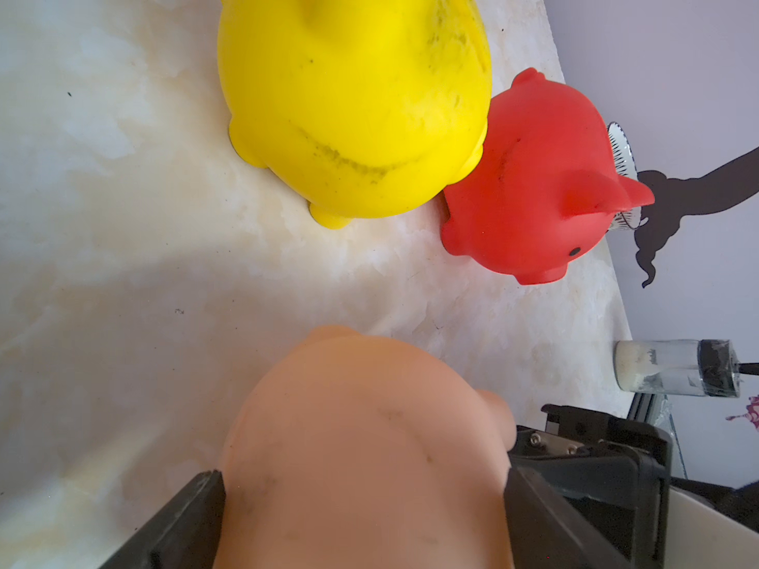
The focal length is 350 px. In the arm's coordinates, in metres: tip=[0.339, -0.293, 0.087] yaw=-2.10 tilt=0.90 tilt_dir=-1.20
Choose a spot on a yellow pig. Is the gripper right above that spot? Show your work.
Yellow pig: at (354, 106)
Where the gripper would land: (359, 493)
Offset right in the image ~ -0.004 m
Offset up in the image ~ 0.110 m
Image right, in the arm's axes = (cos(yaw), sin(yaw)) = (cos(-2.10), sin(-2.10)) = (-0.505, -0.863)
Image up, in the arm's axes = (-sin(yaw), cos(yaw)) = (0.863, -0.505)
Move = offset right * image right + offset up * image up = -0.004 * (-0.505, -0.863) + 0.110 * (0.863, -0.505) = (0.097, -0.052) m
New position = tip + move = (0.339, -0.293) + (0.097, -0.052) = (0.436, -0.345) m
Distance to move = sqrt(0.097**2 + (-0.052)**2) = 0.110 m
Lined up (within 0.02 m)? 0.110 >= 0.02, so no
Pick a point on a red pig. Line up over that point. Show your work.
Red pig: at (537, 184)
Where the gripper would land: (359, 493)
Offset right in the image ~ 0.128 m
Offset up in the image ~ 0.128 m
Image right, in the arm's axes = (cos(yaw), sin(yaw)) = (cos(-2.10), sin(-2.10)) = (-0.505, -0.863)
Image up, in the arm's axes = (-sin(yaw), cos(yaw)) = (0.863, -0.505)
Move = offset right * image right + offset up * image up = 0.128 * (-0.505, -0.863) + 0.128 * (0.863, -0.505) = (0.046, -0.175) m
New position = tip + move = (0.339, -0.293) + (0.046, -0.175) = (0.385, -0.468) m
Distance to move = sqrt(0.046**2 + (-0.175)**2) = 0.181 m
Lined up before moving (within 0.02 m)? 0.181 >= 0.02, so no
